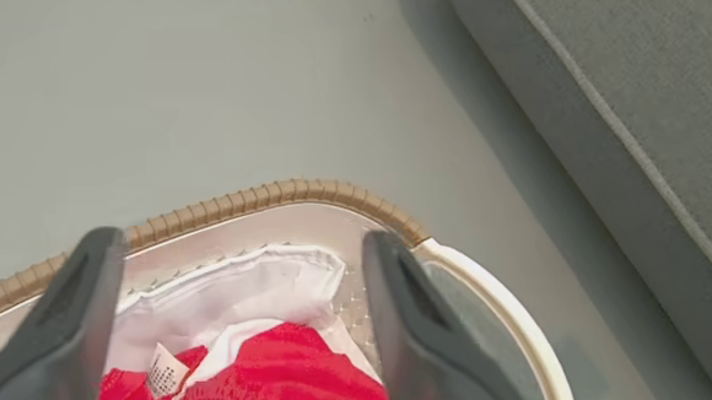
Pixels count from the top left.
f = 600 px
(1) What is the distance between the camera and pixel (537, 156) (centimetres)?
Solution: 59.1
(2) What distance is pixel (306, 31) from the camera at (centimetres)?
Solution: 55.4
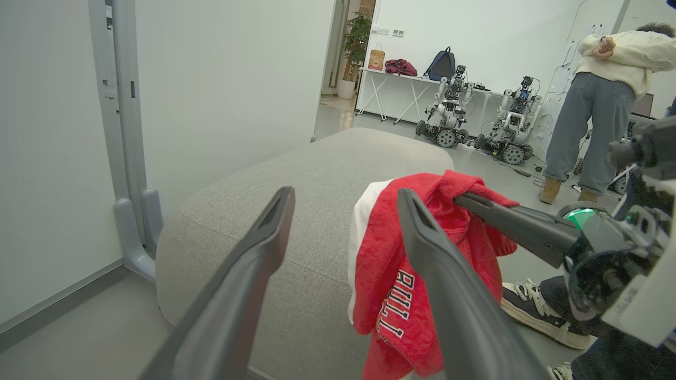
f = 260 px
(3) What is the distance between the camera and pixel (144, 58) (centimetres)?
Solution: 53.7
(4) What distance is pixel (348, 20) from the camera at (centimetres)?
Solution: 441.8
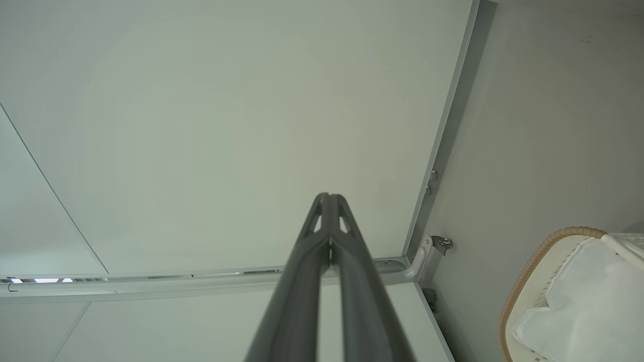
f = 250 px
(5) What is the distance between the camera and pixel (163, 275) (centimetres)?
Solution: 93.7
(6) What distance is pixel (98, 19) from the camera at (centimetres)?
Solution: 50.9
